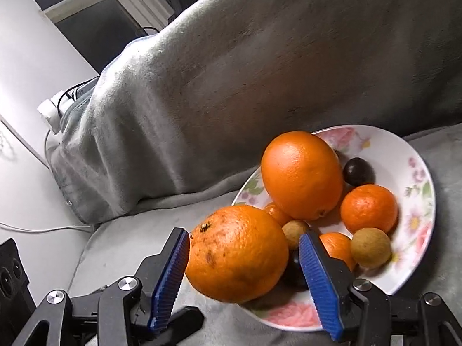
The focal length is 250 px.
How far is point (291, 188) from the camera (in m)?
0.184
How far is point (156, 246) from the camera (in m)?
0.335
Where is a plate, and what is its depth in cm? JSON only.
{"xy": [420, 174], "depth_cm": 14.5}
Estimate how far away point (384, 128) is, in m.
0.207
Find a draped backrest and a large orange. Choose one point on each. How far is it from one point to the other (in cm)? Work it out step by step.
Draped backrest: at (322, 47), depth ≈ 17.2 cm
Large orange: at (300, 174), depth ≈ 17.9 cm
Offset across the image ≈ 10.0 cm
Depth offset = 17.9 - 17.2 = 0.7 cm
Total distance = √(offset across the image² + depth offset²) = √(10.0² + 0.7²) = 10.0 cm
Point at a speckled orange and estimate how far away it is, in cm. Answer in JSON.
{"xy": [235, 253], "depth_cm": 14.1}
